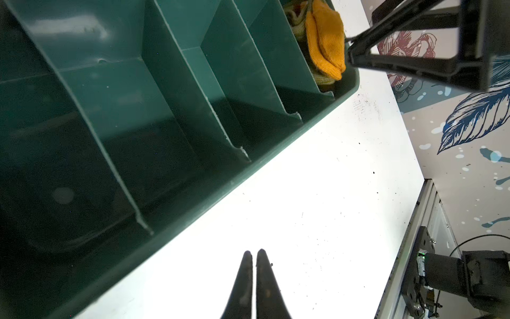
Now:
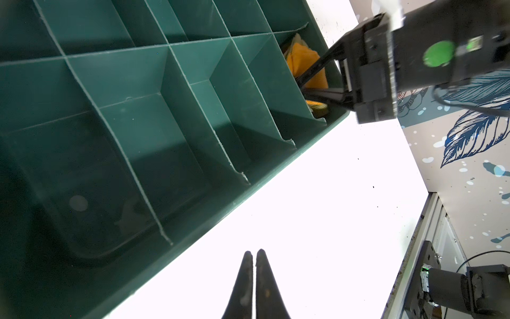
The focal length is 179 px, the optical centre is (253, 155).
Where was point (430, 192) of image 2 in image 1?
[426, 179]
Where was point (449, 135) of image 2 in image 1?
[447, 120]
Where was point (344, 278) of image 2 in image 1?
[345, 266]
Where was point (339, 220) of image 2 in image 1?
[341, 206]
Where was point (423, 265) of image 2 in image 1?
[419, 251]
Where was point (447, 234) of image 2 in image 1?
[441, 219]
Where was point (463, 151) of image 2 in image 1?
[461, 137]
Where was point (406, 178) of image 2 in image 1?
[404, 165]
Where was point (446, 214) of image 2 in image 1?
[440, 201]
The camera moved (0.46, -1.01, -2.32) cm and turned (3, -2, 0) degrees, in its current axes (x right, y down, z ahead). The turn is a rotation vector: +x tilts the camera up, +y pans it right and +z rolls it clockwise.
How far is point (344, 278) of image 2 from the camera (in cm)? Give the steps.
In image 1: (345, 266)
Lens distortion: small, but non-square pixels can throw off triangulation
Depth ≈ 27.2 cm
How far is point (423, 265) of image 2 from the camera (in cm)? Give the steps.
In image 1: (419, 251)
Lens distortion: small, but non-square pixels can throw off triangulation
Depth ≈ 38.7 cm
